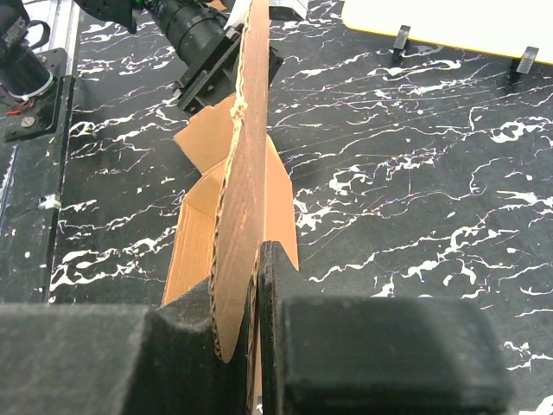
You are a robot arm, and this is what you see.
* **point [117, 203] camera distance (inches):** 15
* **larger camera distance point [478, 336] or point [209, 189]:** point [209, 189]
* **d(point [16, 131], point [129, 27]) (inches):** 10
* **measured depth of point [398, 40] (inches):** 17
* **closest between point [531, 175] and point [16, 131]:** point [531, 175]
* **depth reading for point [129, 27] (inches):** 14
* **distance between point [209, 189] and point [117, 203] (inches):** 5
